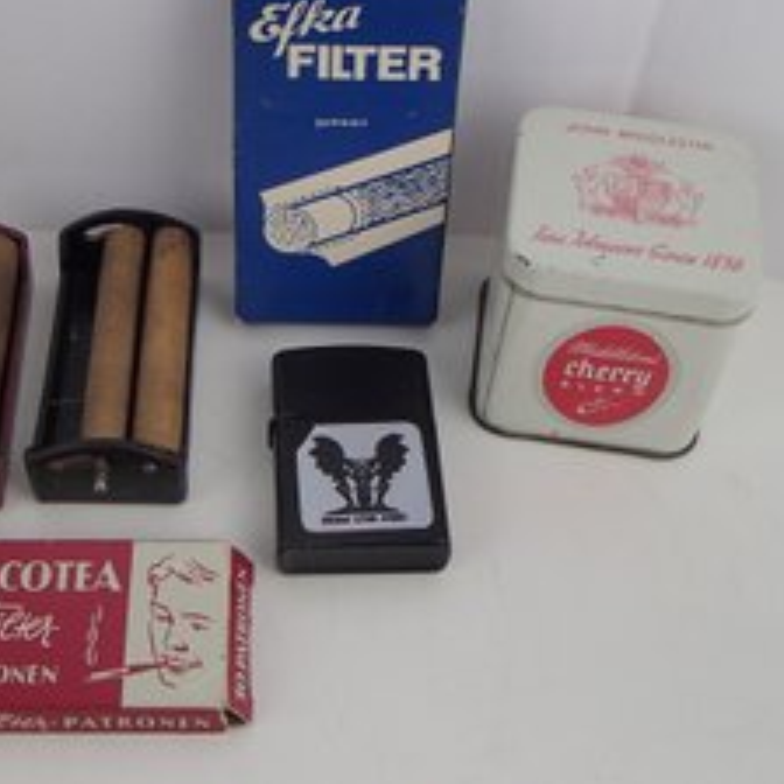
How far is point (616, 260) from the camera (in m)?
0.287
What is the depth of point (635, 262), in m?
0.287
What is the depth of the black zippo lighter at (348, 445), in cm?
30.9
